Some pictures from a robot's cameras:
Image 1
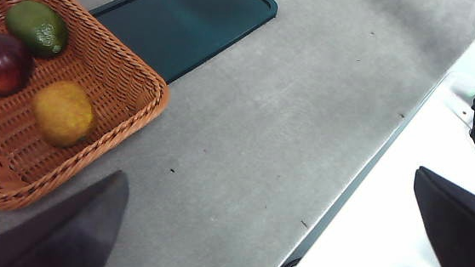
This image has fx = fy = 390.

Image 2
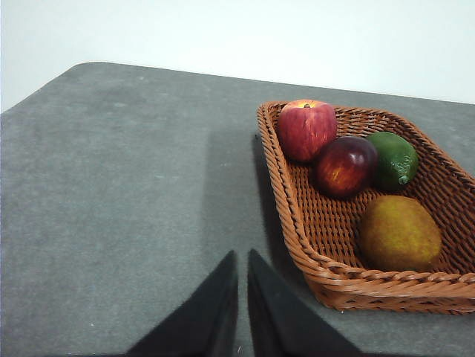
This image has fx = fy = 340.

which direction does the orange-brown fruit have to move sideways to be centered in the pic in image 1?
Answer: right
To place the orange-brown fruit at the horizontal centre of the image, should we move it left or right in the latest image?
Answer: left
